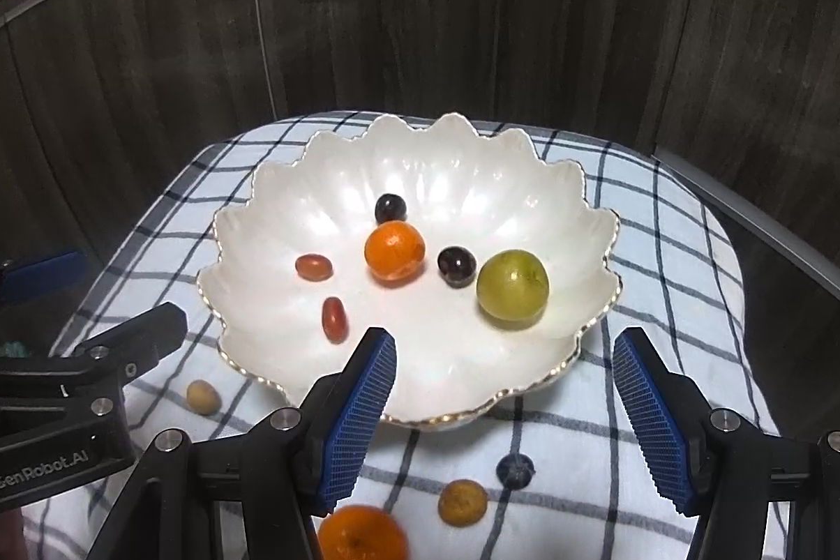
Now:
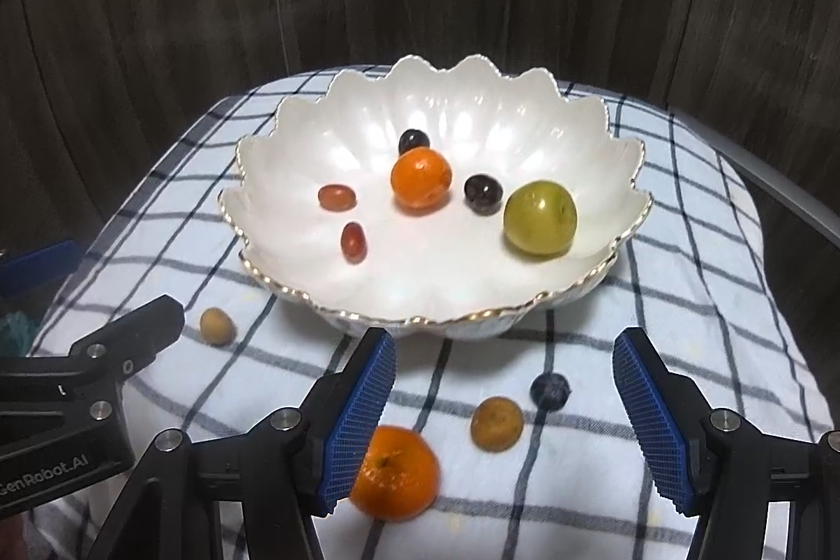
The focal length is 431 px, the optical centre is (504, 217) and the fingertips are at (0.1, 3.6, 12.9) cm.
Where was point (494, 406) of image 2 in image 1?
[458, 489]
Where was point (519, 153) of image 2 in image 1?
[494, 218]
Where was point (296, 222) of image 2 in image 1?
[274, 294]
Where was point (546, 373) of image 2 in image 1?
[512, 454]
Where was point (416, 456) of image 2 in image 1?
[386, 535]
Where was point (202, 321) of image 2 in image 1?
[189, 391]
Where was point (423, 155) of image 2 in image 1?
[396, 231]
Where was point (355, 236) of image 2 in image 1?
[335, 311]
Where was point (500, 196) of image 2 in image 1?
[473, 267]
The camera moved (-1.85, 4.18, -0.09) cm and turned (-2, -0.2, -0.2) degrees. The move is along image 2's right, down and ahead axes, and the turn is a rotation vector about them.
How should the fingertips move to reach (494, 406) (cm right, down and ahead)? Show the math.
In image 1: (458, 489)
Lens distortion: too large to triangulate
Estimated depth ≈ 19.5 cm
Right of the camera ≈ -0.5 cm
Down from the camera ≈ 9.2 cm
From the fingertips = (right, down, depth) - fingertips = (-0.5, 9.2, 19.5) - (0.1, 3.6, 12.9) = (-0.6, 5.6, 6.6) cm
If I closed now, would that point be between the fingertips? no
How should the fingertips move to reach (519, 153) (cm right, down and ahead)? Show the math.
In image 1: (494, 218)
Lens distortion: small
Corrected for the turn = (494, 218) rotated by (2, 0.2, 0.2) degrees = (496, 203)
Parallax in y = 203 - 153 = 50 px
Pixels from centre = 203 - 217 = -14 px
Depth = (focal length × move down - pixels from centre × move ahead) / parallax = (431 × 4.18 - (-14) × (-0.09)) / 50 = (1801.58 - 1.26) / 50 = 1800.32 / 50 = 36.0 cm
Right of the camera = (x - centre x) × depth / focal length = (519 - 504) × 36.0 / 431 = 1.3 cm
Down from the camera = (y - centre y) × depth / focal length = (153 - 217) × 36.0 / 431 = -5.3 cm
From the fingertips = (right, down, depth) - fingertips = (1.3, -5.3, 36.0) - (0.1, 3.6, 12.9) = (1.2, -8.9, 23.1) cm
If I closed now, would that point be between the fingertips? no
